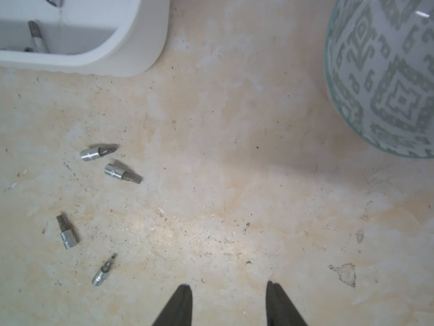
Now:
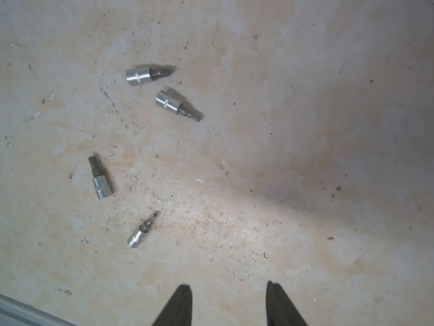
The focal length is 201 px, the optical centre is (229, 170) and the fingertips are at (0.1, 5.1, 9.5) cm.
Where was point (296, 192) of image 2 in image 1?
[218, 229]
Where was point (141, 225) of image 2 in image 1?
[102, 266]
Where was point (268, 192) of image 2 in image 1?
[198, 231]
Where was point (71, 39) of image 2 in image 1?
[38, 128]
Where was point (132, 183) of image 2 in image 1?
[93, 233]
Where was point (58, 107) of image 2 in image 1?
[31, 179]
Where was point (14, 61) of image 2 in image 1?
out of view
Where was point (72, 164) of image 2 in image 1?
[44, 222]
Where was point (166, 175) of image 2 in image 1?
[120, 224]
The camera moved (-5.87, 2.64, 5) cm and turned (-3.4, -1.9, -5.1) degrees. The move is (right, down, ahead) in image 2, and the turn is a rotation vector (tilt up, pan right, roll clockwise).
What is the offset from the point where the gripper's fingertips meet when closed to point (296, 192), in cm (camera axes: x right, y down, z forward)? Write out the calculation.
Match in image 1: (218, 229)
Lens distortion: small
With the camera's turn undone = (218, 229) rotated by (3.4, 1.9, 5.1) degrees = (220, 215)
Parallax in x = 220 - 296 = -76 px
Pixels from centre = 220 - 229 = -9 px
Depth = (focal length · move right - pixels from centre · move ahead) / parallax = (201 · (-5.87) - (-9) · 5) / (-76) = (-1179.87 - (-45)) / (-76) = -1134.87 / (-76) = 14.9 cm
Right of the camera = (x - centre x) · depth / focal length = (296 - 229) · 14.9 / 201 = 5.0 cm
Down from the camera = (y - centre y) · depth / focal length = (192 - 170) · 14.9 / 201 = 1.6 cm
From the fingertips = (right, down, depth) - fingertips = (5.0, 1.6, 14.9) - (0.1, 5.1, 9.5) = (4.9, -3.5, 5.4) cm
Between the fingers? no
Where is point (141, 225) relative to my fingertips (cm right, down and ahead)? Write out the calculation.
Match in image 1: (102, 266)
Lens distortion: small
With the camera's turn undone = (102, 266) rotated by (3.4, 1.9, 5.1) degrees = (107, 239)
Parallax in x = 107 - 141 = -34 px
Pixels from centre = 107 - 229 = -122 px
Depth = (focal length · move right - pixels from centre · move ahead) / parallax = (201 · (-5.87) - (-122) · 5) / (-34) = (-1179.87 - (-610)) / (-34) = -569.87 / (-34) = 16.8 cm
Right of the camera ≈ -7.4 cm
Down from the camera ≈ 4.3 cm
From the fingertips = (right, down, depth) - fingertips = (-7.4, 4.3, 16.8) - (0.1, 5.1, 9.5) = (-7.5, -0.8, 7.3) cm
Between the fingers? no
